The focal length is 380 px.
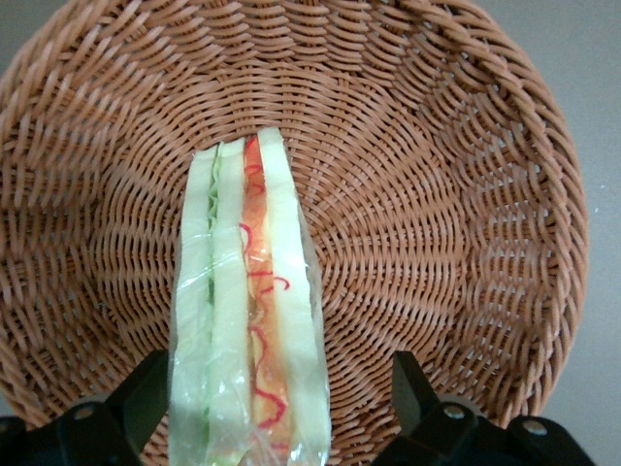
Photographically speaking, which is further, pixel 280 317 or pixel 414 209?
pixel 414 209

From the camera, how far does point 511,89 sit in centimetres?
15.9

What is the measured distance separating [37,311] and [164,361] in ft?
0.34

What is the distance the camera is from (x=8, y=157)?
17.2cm

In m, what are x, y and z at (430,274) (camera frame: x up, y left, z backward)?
(-0.021, -0.067, -0.215)

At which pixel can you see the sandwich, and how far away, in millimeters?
[247,291], 137 millimeters

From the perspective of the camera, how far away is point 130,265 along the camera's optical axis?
216 millimetres

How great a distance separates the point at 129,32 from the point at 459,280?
0.21 metres

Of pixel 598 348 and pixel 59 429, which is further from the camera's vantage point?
pixel 598 348

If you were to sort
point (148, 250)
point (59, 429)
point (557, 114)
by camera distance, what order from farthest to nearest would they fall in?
point (148, 250) → point (557, 114) → point (59, 429)

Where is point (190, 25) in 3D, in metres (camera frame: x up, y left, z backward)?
(0.100, 0.058, -0.176)

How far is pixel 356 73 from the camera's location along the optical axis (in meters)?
0.20

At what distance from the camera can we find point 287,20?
180mm

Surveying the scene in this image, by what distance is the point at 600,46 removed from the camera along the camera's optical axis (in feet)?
0.70

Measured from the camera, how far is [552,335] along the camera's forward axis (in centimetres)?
17.4

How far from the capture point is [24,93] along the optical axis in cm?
16.3

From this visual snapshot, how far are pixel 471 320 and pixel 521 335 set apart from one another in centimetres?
3.0

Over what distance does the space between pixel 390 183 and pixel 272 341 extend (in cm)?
11.7
